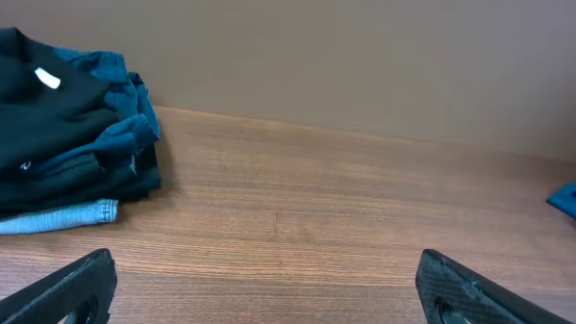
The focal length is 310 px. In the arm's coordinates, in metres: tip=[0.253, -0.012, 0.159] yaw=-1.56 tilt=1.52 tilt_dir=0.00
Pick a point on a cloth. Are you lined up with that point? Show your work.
Cloth: at (28, 120)
Spot straight below the gripper: below the picture
Offset right in the picture ≈ -0.215 m
Offset up in the picture ≈ 0.203 m
Picture right, in the arm's axes = (cos(yaw), sin(yaw)) = (cos(-1.56), sin(-1.56)) = (0.011, -1.000)
Picture up, in the arm's axes = (-sin(yaw), cos(yaw)) = (1.000, 0.011)
Move = offset right * picture right + offset up * picture up = -0.215 * (0.011, -1.000) + 0.203 * (1.000, 0.011) = (0.201, 0.217) m
Target = tip + move = (0.253, -0.012) + (0.201, 0.217) = (0.454, 0.205) m
Length of the move = sqrt(0.201^2 + 0.217^2) = 0.296 m
Lined up (within 0.02 m)? 0.296 >= 0.02, so no
